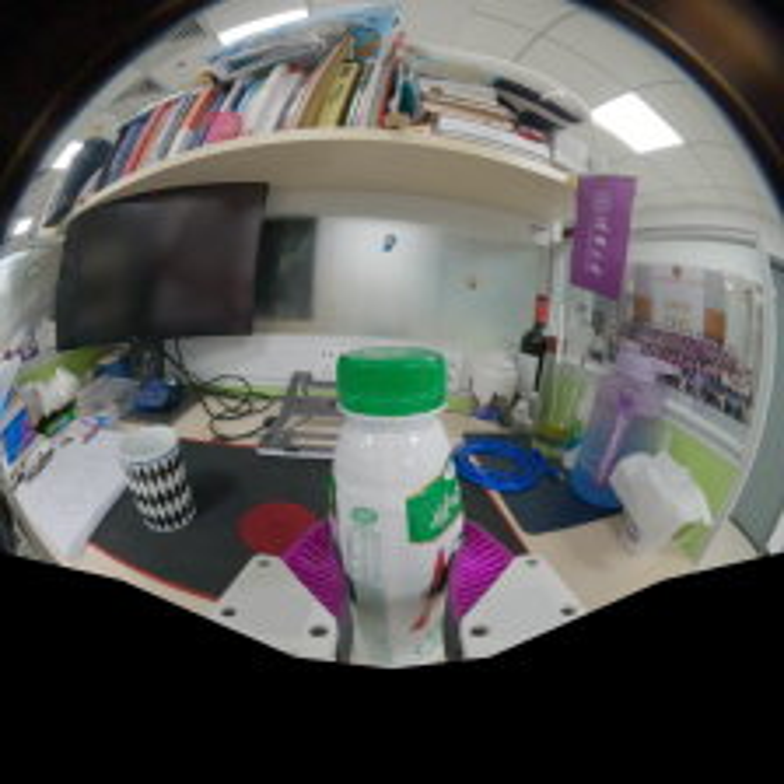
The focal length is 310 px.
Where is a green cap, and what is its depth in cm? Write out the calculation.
Position in the image: (372, 383)
Endpoints: (337, 381), (446, 381)
Span in the image = 446 - 337 = 109 px
Real span: about 3.3 cm
Distance from the camera = focal length * real span / span in the image = 310 * 3.3 / 109 = 9.4 cm
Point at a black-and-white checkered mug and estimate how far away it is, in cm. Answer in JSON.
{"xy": [152, 460], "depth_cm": 21.5}
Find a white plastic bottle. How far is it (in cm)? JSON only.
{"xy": [397, 498], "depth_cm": 9.0}
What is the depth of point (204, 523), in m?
0.267
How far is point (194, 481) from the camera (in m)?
0.333
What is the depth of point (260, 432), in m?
0.498
